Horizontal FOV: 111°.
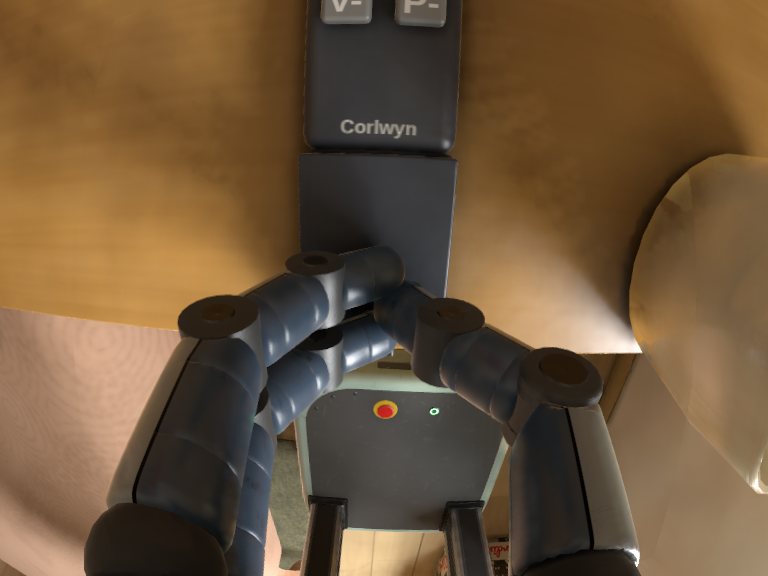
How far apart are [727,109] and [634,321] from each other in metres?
0.11

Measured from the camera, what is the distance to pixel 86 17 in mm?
110

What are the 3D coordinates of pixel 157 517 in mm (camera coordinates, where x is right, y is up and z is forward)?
(-26, -27, 36)

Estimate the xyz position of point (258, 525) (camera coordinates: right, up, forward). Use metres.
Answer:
(-0.023, -0.044, 0.063)

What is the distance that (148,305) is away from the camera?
0.17 m

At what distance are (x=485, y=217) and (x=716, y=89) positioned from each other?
0.431 feet

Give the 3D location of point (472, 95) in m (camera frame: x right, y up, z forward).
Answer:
(0.032, 0.070, 0.130)

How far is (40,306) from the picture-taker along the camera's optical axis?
0.17 m

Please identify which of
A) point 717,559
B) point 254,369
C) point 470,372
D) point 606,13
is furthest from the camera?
point 717,559

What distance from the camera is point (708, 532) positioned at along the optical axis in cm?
53.0

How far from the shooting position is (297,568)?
53.88 inches

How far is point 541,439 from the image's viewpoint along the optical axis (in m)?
0.07

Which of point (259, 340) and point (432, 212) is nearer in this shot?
point (259, 340)

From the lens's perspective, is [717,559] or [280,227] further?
[717,559]

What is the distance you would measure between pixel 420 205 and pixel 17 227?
0.694ft

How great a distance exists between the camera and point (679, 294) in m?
0.11

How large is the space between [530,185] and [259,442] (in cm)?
12.8

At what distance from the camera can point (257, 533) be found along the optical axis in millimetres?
61

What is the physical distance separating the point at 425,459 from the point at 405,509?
205 millimetres

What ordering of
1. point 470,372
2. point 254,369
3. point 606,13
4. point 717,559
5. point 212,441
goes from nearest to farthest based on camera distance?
1. point 212,441
2. point 254,369
3. point 470,372
4. point 606,13
5. point 717,559

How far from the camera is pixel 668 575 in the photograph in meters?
0.60

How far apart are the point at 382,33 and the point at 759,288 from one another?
0.437 feet

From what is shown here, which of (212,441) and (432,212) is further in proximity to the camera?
(432,212)
